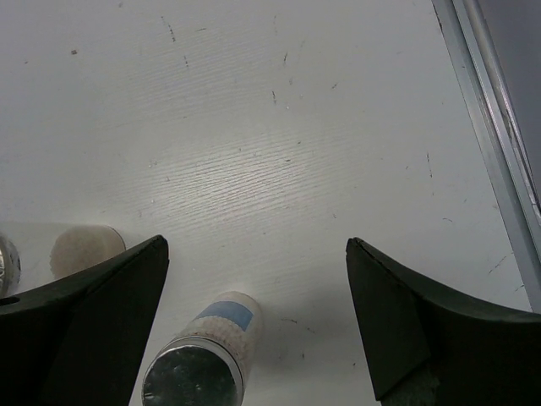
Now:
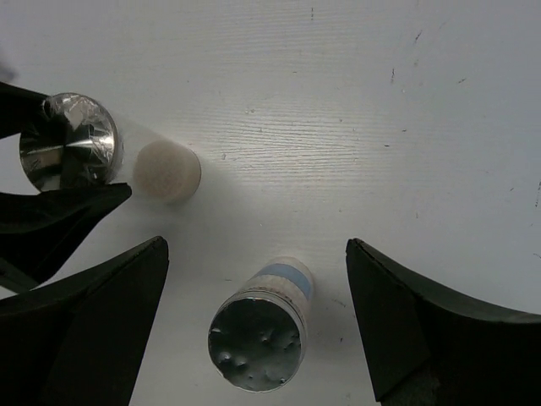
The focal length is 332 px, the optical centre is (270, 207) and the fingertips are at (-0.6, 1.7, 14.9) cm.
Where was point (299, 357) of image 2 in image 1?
[237, 396]
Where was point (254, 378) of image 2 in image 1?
out of view
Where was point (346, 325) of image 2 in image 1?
[305, 340]
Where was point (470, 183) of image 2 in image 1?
[370, 173]
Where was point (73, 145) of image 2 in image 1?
out of view
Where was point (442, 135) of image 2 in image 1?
[333, 137]
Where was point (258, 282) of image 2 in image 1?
[187, 330]
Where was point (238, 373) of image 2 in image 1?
out of view
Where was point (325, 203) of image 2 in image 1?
[248, 230]
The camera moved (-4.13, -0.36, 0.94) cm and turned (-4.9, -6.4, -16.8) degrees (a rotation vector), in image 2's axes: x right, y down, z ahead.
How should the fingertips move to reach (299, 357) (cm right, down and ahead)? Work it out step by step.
Match in image 1: (237, 396)
Lens distortion: small
Corrected for the turn = (237, 396) rotated by (4.9, 6.4, 16.8) degrees = (228, 347)
Shift in x = 228 - 299 = -71 px
Pixels from centre = 228 - 270 = -42 px
Depth = (focal length * move right - pixels from centre * move ahead) / shift = (332 * (-4.13) - (-42) * 0.94) / (-71) = (-1371.16 - (-39.48)) / (-71) = -1331.68 / (-71) = 18.8 cm
Right of the camera = (x - centre x) * depth / focal length = (299 - 270) * 18.8 / 332 = 1.6 cm
Down from the camera = (y - centre y) * depth / focal length = (357 - 207) * 18.8 / 332 = 8.5 cm
Offset = (right, down, depth) - fingertips = (1.6, 8.5, 18.8) - (-0.6, 1.7, 14.9) = (2.2, 6.8, 3.9) cm
Between the fingers? no
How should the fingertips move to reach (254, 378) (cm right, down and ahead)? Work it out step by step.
Match in image 1: out of view, so can't triangulate
Estimated depth: about 19.1 cm
Right of the camera = (x - centre x) * depth / focal length = (254 - 270) * 19.1 / 332 = -0.9 cm
Down from the camera = (y - centre y) * depth / focal length = (378 - 207) * 19.1 / 332 = 9.8 cm
Offset = (right, down, depth) - fingertips = (-0.9, 9.8, 19.1) - (-0.6, 1.7, 14.9) = (-0.3, 8.1, 4.2) cm
Between the fingers? no
